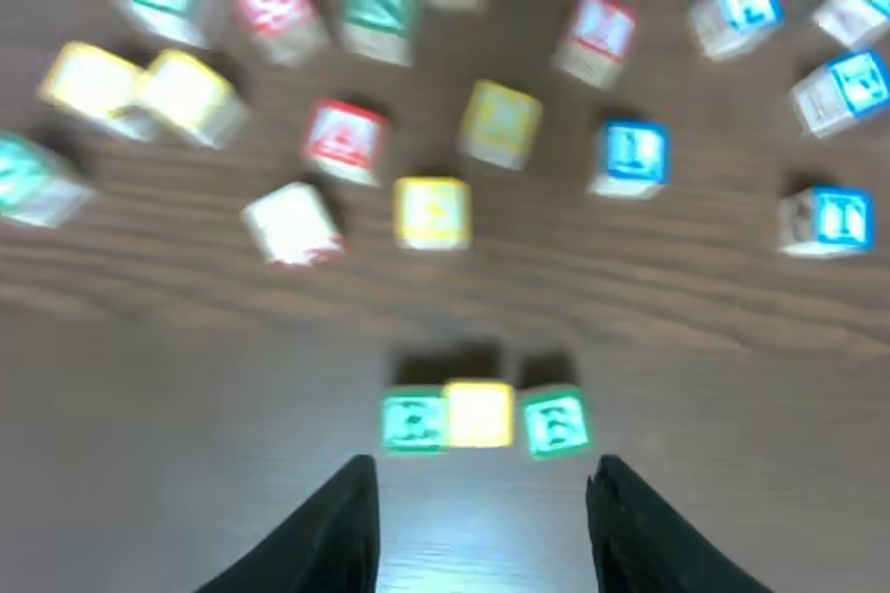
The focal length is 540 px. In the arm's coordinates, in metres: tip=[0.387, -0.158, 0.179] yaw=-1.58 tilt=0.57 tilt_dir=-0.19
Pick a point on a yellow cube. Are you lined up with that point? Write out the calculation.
Yellow cube: at (478, 397)
Spot straight below the gripper: (439, 403)
Gap right in the image: about 0.019 m
Gap up in the image: about 0.002 m
Image right, in the arm's axes = (cos(yaw), sin(yaw)) = (cos(-1.58), sin(-1.58)) = (-0.009, -1.000)
Image up, in the arm's axes = (-sin(yaw), cos(yaw)) = (1.000, -0.009)
Move = gap right * image right + gap up * image up = 0.019 * (-0.009, -1.000) + 0.002 * (1.000, -0.009) = (0.002, -0.019) m
Goal = tip + move = (0.387, -0.158) + (0.002, -0.019) = (0.389, -0.177) m
Length of the move = sqrt(0.002^2 + (-0.019)^2) = 0.019 m
Lined up (within 0.02 m)? 0.019 < 0.02, so yes
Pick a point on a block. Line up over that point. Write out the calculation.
Block: at (500, 126)
Spot straight below the gripper: (439, 403)
Gap right in the image: about 0.028 m
Gap up in the image: about 0.137 m
Image right, in the arm's axes = (cos(yaw), sin(yaw)) = (cos(-1.58), sin(-1.58)) = (-0.009, -1.000)
Image up, in the arm's axes = (-sin(yaw), cos(yaw)) = (1.000, -0.009)
Move = gap right * image right + gap up * image up = 0.028 * (-0.009, -1.000) + 0.137 * (1.000, -0.009) = (0.137, -0.029) m
Goal = tip + move = (0.387, -0.158) + (0.137, -0.029) = (0.524, -0.187) m
Length of the move = sqrt(0.137^2 + (-0.029)^2) = 0.140 m
Lined up before moving (within 0.02 m)? 0.140 >= 0.02, so no
